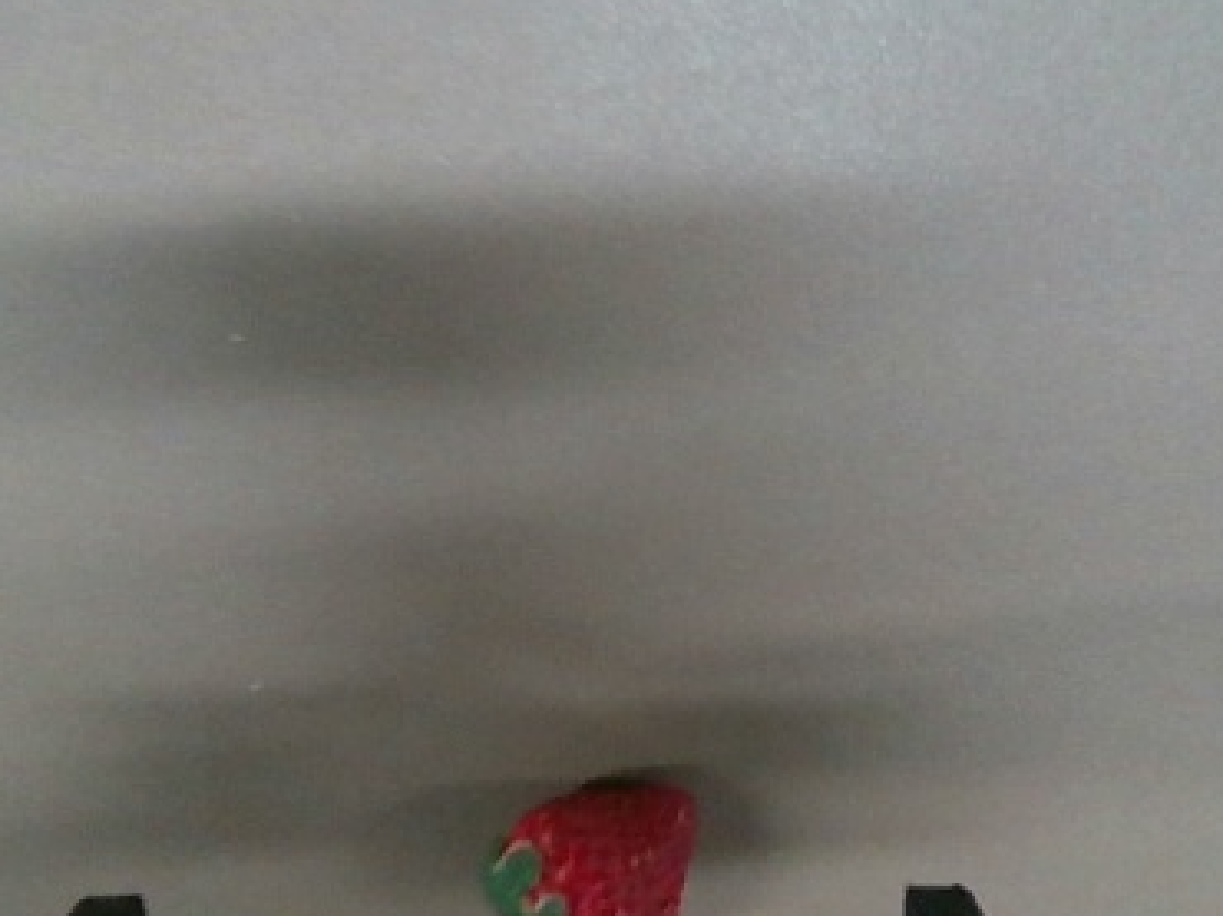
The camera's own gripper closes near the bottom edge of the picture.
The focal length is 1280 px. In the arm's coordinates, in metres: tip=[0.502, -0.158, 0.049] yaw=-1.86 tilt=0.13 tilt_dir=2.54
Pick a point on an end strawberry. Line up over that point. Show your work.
End strawberry: pixel (599, 887)
Spot straight below the gripper: (563, 704)
Error right in the picture ~ 0.007 m
Error up in the picture ~ -0.021 m
Picture right, in the arm's axes = (cos(yaw), sin(yaw)) = (cos(-1.86), sin(-1.86)) = (-0.285, -0.958)
Picture up, in the arm's axes = (-sin(yaw), cos(yaw)) = (0.958, -0.285)
Move = error right * picture right + error up * picture up = 0.007 * (-0.285, -0.958) + (-0.021) * (0.958, -0.285) = (-0.022, -0.001) m
Goal = tip + move = (0.502, -0.158) + (-0.022, -0.001) = (0.480, -0.159) m
Distance to move = sqrt((-0.022)**2 + (-0.001)**2) = 0.022 m
Lined up to begin with (within 0.02 m)? 0.022 >= 0.02, so no
